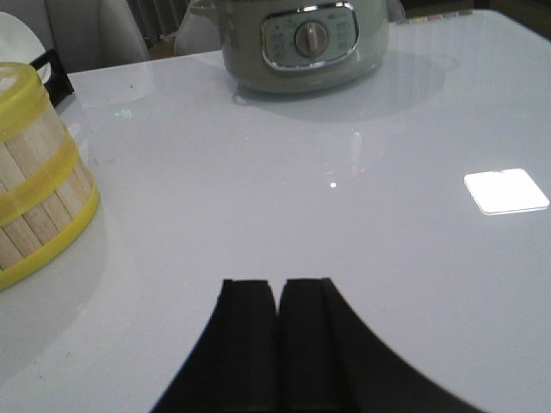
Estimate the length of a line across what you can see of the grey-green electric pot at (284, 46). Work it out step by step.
Physical span ~ 22.9 cm
Opposite edges: (222, 46), (386, 46)
Span in the image = 386 - 222 = 164 px
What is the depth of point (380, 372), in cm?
7.6
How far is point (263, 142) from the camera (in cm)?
50.8
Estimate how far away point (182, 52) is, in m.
0.905
